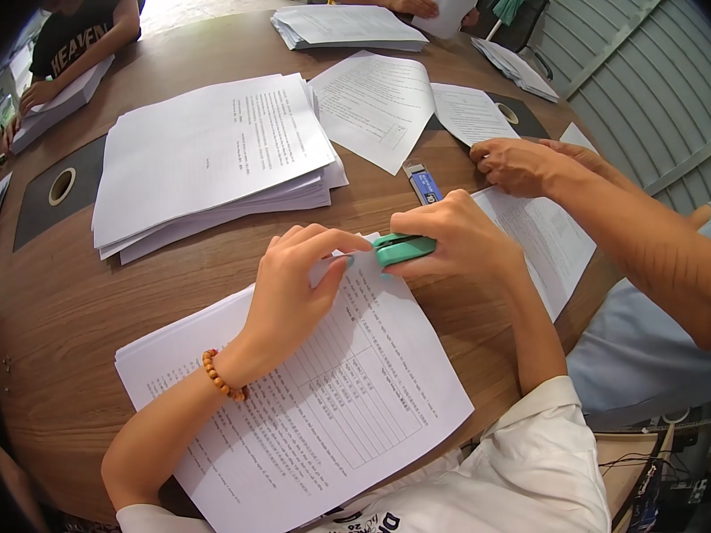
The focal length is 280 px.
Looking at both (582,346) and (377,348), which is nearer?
(377,348)

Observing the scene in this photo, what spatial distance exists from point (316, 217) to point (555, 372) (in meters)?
0.323

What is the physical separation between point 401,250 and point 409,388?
0.416 ft

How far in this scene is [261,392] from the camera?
0.672 feet

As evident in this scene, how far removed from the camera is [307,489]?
0.179 metres

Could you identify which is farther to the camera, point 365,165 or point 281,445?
point 365,165

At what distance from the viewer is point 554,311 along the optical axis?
1.072ft

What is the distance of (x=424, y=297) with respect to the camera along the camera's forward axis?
0.997ft

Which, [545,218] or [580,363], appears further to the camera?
[545,218]

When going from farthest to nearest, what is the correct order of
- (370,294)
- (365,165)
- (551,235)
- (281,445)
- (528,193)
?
(551,235), (365,165), (528,193), (370,294), (281,445)

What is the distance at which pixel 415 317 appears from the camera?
256 millimetres

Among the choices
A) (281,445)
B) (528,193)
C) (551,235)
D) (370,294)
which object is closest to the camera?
(281,445)

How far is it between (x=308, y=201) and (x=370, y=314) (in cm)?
13.8

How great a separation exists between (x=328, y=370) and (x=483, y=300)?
0.688 feet

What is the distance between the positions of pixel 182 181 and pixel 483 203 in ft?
1.287

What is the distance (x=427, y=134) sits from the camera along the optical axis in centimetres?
39.2

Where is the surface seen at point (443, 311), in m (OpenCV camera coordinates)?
(0.101, 0.052, 0.302)

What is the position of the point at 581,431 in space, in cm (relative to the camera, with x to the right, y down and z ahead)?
(21.4, 15.9, 15.7)

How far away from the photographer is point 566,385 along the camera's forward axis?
21.4 centimetres

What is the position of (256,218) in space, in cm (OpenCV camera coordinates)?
(-11.0, -5.3, 28.7)

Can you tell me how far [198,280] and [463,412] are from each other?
0.977 feet

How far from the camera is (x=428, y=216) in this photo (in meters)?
0.210

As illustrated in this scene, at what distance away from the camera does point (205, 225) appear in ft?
0.857
